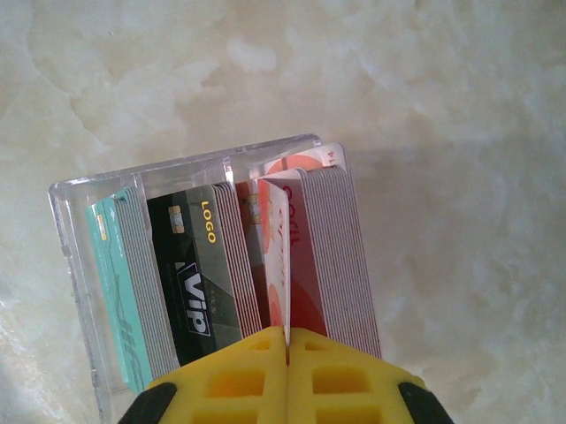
Check whether the red card at (x=308, y=265) lies at a greater depth than point (x=7, y=325). Answer yes or no.
No.

Point (x=491, y=210) or point (x=22, y=110), farther from camera?
Point (x=491, y=210) is further.

Along the viewing direction, how far away is point (x=126, y=142), in m?
Depth: 0.17 m.

How far away from the viewer does point (x=52, y=270) sit, in m?
Estimated at 0.17 m.

